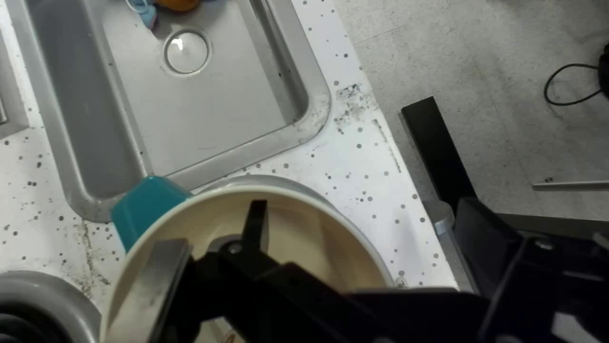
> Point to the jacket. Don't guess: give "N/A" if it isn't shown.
N/A
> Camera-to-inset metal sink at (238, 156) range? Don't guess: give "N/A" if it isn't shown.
221 millimeters.
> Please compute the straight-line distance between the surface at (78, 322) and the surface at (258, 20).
249 millimeters.
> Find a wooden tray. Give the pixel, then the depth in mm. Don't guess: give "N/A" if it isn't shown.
N/A
